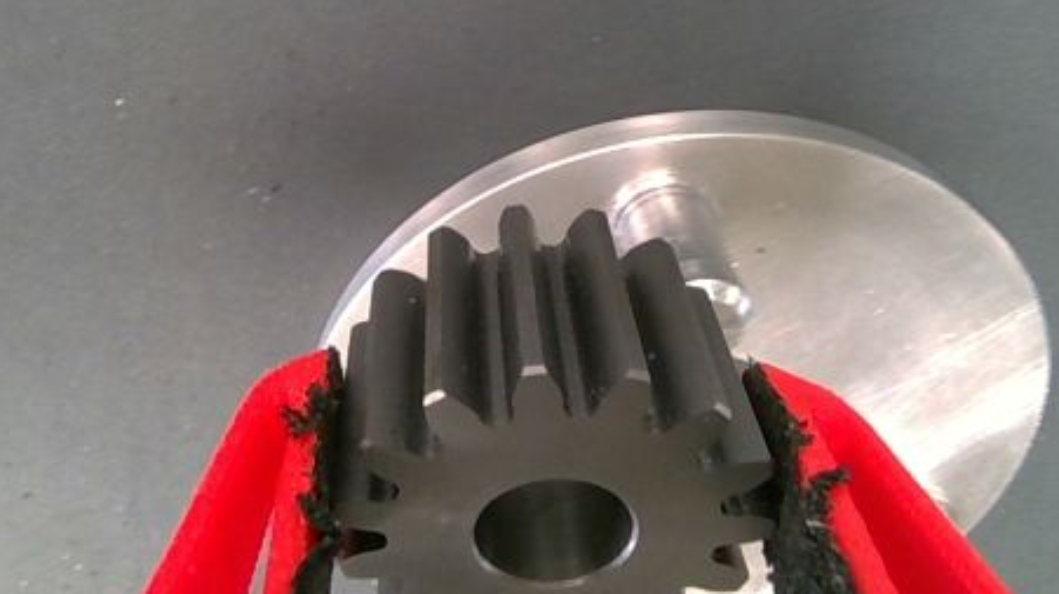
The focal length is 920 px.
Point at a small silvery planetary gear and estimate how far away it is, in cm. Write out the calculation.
Position in the image: (552, 461)
Edge pixels: (341, 432), (759, 432)
Size in pixels = 759 - 341 = 418 px
Actual size ≈ 3.8 cm
Depth = focal length * actual size / size in pixels = 920 * 3.8 / 418 = 8.4 cm
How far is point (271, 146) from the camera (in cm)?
14.0
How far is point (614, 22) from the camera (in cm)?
13.2
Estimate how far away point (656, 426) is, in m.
0.08
